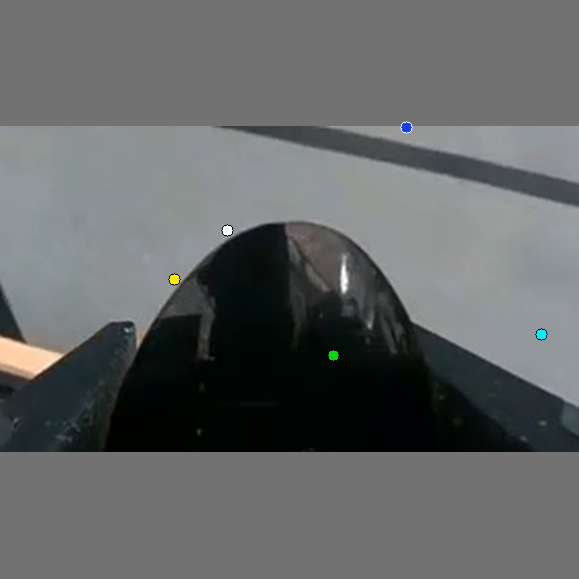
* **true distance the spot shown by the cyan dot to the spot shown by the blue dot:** 0.6 m
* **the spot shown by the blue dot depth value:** 1.6 m
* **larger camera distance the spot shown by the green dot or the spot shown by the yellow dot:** The spot shown by the yellow dot
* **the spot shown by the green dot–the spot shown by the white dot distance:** 1.3 m
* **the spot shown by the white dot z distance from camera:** 1.4 m
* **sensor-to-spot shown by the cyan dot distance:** 1.4 m
